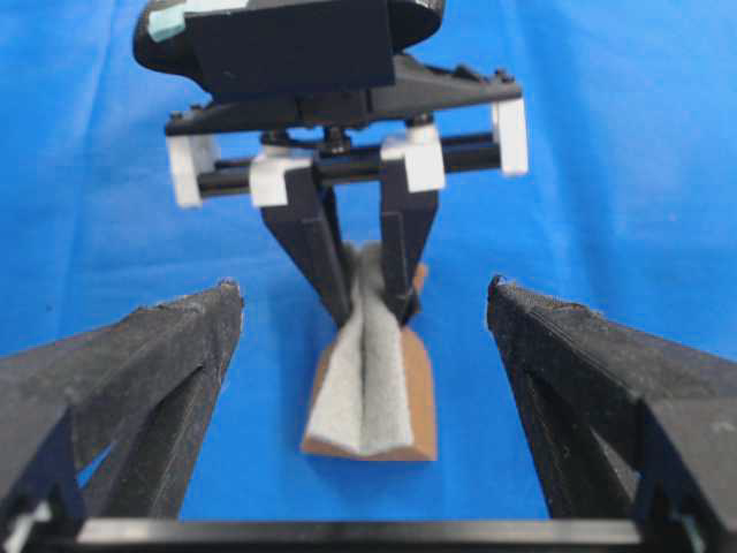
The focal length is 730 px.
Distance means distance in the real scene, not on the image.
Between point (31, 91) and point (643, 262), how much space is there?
0.39 metres

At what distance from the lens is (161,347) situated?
11.9 cm

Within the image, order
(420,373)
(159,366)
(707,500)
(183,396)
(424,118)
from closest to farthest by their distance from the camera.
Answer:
1. (707,500)
2. (159,366)
3. (183,396)
4. (424,118)
5. (420,373)

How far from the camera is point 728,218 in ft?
1.19

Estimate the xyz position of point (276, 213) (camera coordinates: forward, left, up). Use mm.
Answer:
(288, 31, 23)

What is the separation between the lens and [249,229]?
0.40 meters

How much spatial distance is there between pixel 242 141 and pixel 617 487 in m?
0.35

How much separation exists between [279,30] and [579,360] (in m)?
0.14

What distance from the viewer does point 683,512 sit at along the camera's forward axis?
3.37 inches

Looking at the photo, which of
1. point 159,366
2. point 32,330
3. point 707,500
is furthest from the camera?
point 32,330

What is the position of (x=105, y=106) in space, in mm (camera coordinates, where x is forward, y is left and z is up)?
(460, 157, 104)

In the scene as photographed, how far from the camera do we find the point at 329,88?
0.22m

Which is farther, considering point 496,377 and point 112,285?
point 112,285

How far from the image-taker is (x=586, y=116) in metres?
0.40

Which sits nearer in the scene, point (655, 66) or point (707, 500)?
point (707, 500)

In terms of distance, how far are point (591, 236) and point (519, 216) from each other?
37 mm

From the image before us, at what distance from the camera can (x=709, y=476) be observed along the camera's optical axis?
0.09m

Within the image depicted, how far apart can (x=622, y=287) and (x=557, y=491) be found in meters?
0.25

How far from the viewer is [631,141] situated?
39.2 centimetres

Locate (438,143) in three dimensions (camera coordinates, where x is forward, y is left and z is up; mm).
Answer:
(273, -31, 48)

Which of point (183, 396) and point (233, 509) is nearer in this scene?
point (183, 396)

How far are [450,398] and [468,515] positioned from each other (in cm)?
5.3

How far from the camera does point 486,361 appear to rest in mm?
342
